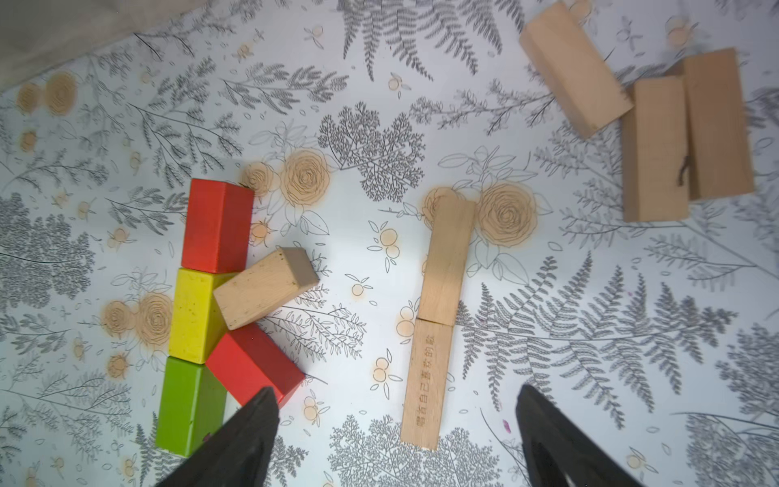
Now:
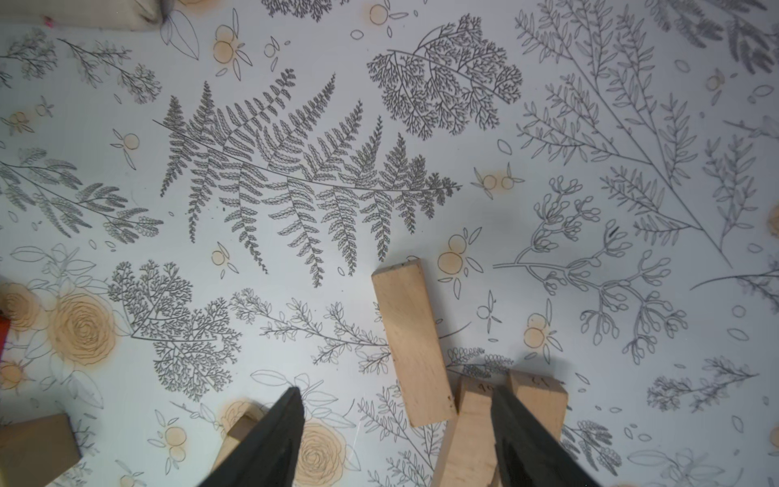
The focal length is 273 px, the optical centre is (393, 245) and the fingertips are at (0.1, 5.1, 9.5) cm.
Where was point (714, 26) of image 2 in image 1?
out of view
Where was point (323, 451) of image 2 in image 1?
[514, 206]
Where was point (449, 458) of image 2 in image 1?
[639, 146]
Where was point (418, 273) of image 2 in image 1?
out of view
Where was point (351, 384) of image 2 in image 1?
[524, 140]
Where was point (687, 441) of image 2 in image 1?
out of view
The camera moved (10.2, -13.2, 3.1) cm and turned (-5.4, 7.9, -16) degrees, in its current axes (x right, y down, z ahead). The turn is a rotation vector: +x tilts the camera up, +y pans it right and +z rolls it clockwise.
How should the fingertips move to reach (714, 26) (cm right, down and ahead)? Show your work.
In image 1: out of view, so can't triangulate
Depth by eye ≈ 13.2 cm
Right of the camera ≈ 15.6 cm
Down from the camera ≈ -9.9 cm
From the fingertips = (right, down, depth) - fingertips = (15.6, -9.9, 13.2) - (0.1, 5.1, 9.5) = (15.5, -15.0, 3.7) cm
Between the fingers? no
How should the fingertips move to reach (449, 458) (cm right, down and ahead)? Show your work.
In image 1: (639, 146)
Lens distortion: small, but non-square pixels can throw off triangulation
Depth by eye ≈ 14.1 cm
Right of the camera ≈ 2.9 cm
Down from the camera ≈ 10.3 cm
From the fingertips = (right, down, depth) - fingertips = (2.9, 10.3, 14.1) - (0.1, 5.1, 9.5) = (2.8, 5.2, 4.6) cm
Between the fingers? no
